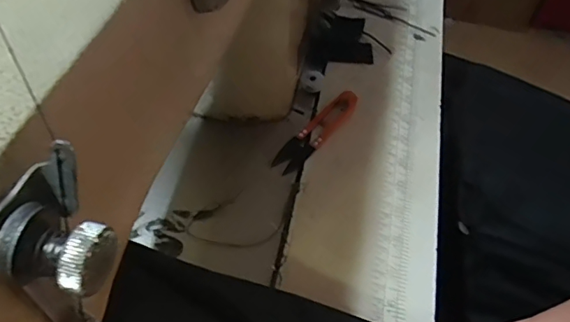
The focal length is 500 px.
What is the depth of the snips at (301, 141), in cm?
42.1
